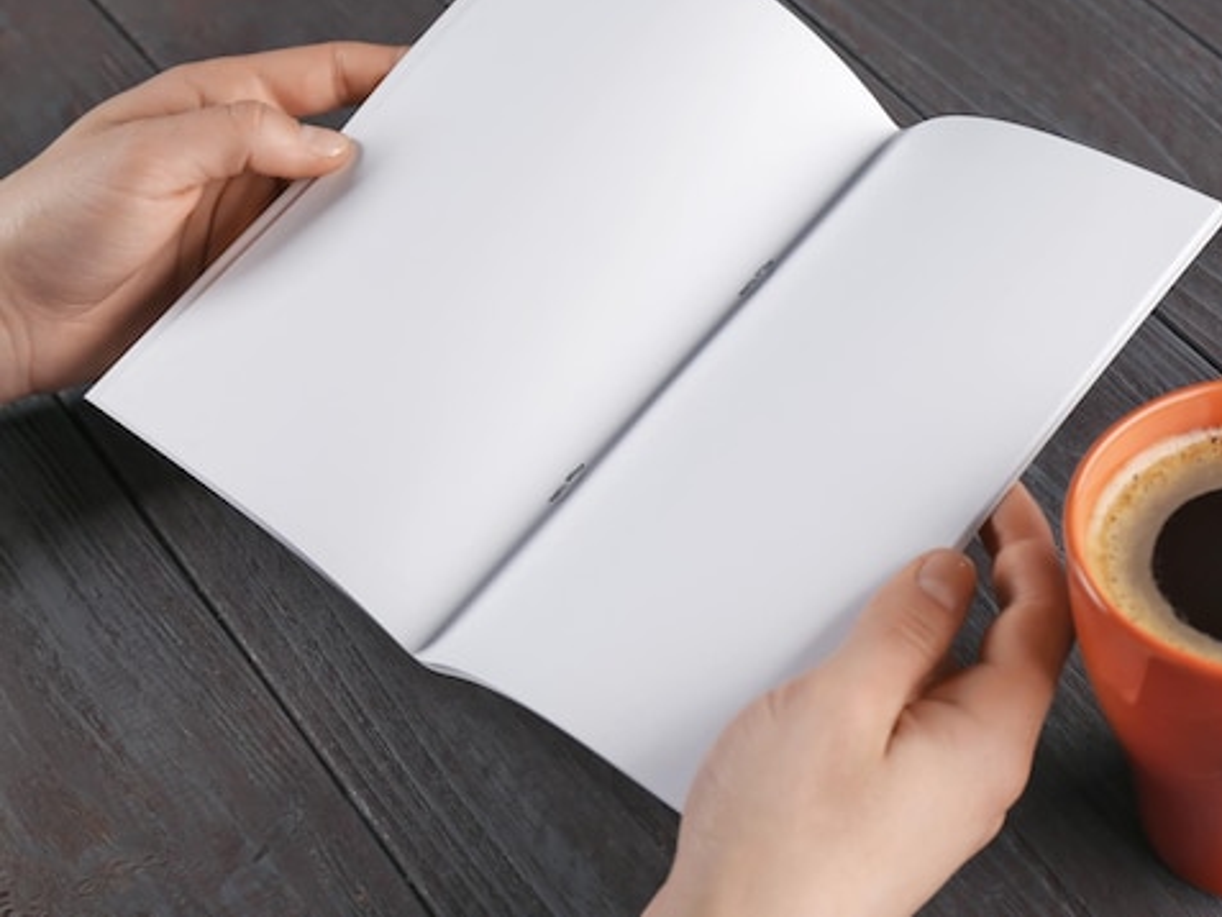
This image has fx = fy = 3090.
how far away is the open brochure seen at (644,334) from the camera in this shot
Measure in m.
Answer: 0.772
